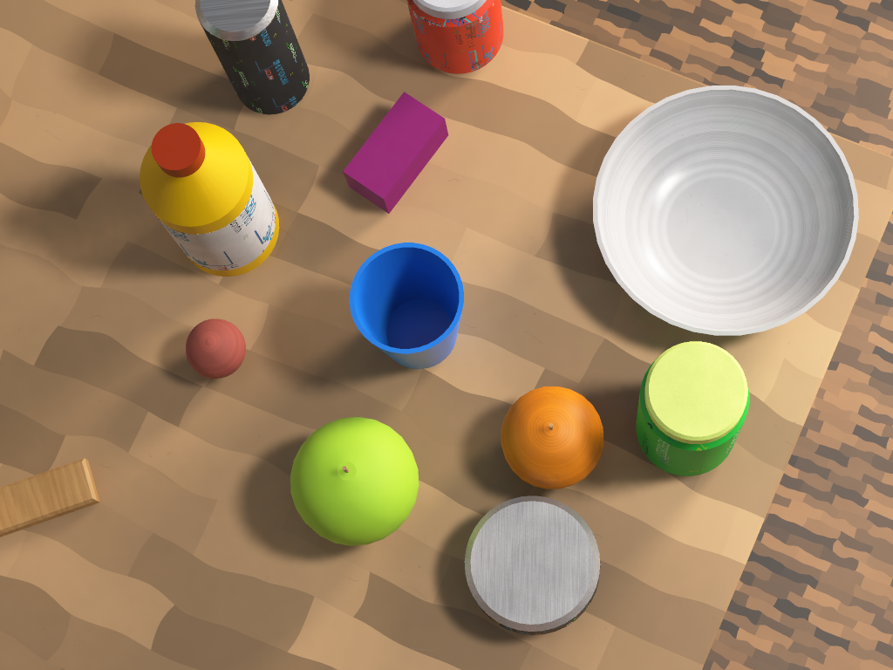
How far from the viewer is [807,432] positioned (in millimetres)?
2033

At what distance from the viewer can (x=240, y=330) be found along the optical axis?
1.170 meters

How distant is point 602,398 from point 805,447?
950mm

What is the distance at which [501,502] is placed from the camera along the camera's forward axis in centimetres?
112.7

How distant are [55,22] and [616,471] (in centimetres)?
51.2

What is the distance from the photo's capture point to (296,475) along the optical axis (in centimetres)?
108.2

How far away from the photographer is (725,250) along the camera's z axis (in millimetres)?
1153

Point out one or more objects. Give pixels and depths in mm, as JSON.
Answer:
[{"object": "bottle", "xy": [209, 198], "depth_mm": 1062}, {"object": "jar", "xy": [691, 408], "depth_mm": 1014}]

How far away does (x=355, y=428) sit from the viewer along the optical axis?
1080 mm

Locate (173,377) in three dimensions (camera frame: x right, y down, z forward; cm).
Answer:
(-18.3, 2.8, 116.6)

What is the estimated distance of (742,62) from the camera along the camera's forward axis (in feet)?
7.065

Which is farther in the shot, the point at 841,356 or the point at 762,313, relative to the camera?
the point at 841,356

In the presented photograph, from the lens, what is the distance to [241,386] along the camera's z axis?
1160mm

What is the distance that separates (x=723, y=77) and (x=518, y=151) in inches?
40.44

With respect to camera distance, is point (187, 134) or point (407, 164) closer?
point (187, 134)

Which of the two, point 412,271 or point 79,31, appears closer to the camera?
point 412,271

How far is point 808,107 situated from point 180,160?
126.7 centimetres

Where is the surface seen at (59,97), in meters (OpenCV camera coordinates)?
(-0.273, -0.168, 1.223)
